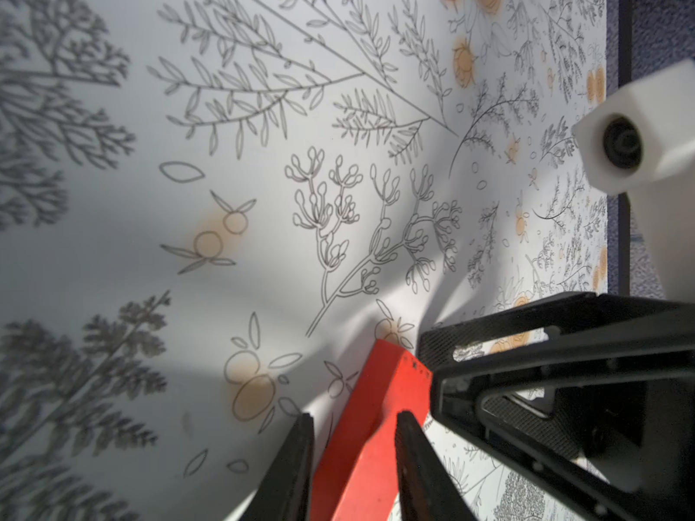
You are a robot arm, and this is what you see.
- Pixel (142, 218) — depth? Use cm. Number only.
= 6.8
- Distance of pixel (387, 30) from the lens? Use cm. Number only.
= 11.4
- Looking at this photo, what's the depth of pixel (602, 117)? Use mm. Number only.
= 103
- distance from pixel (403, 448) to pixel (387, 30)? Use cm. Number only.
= 13.8
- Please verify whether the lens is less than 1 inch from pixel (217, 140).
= no
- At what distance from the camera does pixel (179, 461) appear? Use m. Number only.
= 0.075
